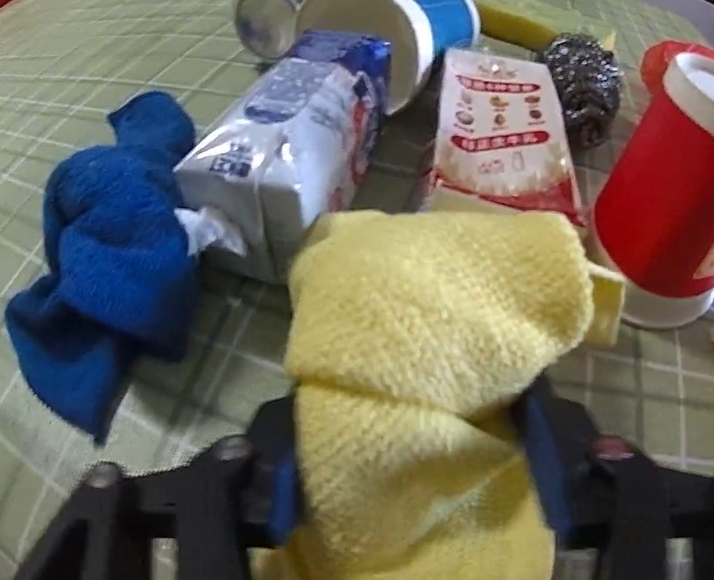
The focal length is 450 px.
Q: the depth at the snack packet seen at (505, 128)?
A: 15.2 centimeters.
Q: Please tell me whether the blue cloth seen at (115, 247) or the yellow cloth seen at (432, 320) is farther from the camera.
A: The blue cloth.
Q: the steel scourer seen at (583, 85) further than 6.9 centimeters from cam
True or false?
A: True.
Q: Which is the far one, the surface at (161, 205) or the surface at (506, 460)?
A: The surface at (161, 205).
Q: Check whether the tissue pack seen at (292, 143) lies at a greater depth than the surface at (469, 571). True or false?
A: True.
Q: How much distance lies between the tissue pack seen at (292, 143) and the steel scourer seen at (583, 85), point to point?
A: 14.0 centimeters.
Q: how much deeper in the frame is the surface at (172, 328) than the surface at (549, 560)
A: 3.5 centimeters.
